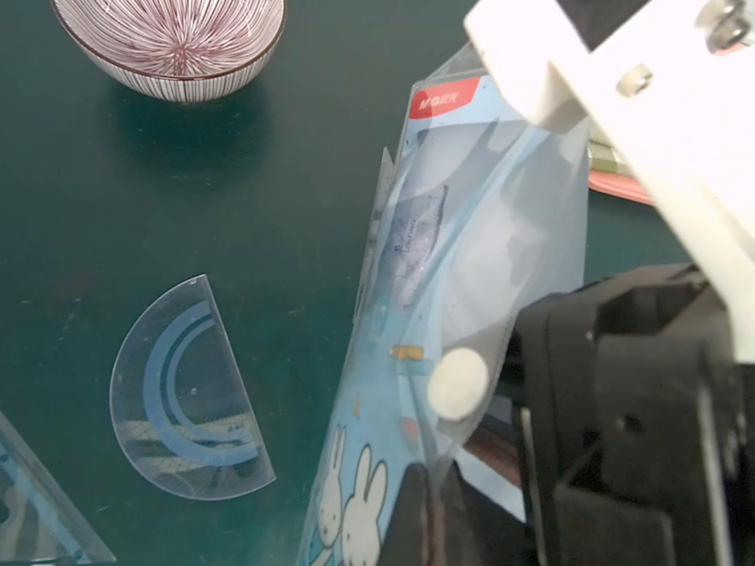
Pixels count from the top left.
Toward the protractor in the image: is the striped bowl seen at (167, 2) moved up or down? down
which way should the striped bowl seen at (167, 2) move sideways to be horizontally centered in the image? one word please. right
